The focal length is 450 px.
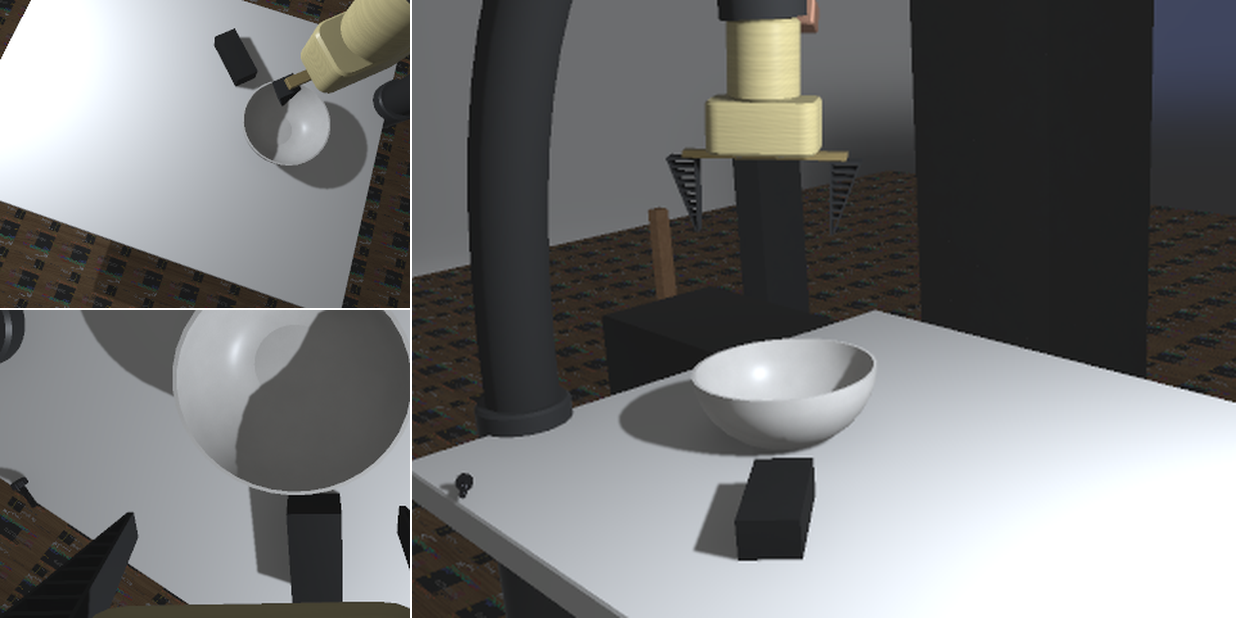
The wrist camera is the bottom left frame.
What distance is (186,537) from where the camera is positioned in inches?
17.70

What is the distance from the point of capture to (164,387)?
376mm

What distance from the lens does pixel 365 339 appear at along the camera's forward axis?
0.303 metres

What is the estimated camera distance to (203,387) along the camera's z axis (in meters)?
0.334

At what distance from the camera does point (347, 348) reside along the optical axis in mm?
319

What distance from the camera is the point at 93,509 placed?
456mm

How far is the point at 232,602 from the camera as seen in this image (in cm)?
47.9

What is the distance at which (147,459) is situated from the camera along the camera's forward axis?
41.5cm

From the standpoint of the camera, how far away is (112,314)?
35.5 cm
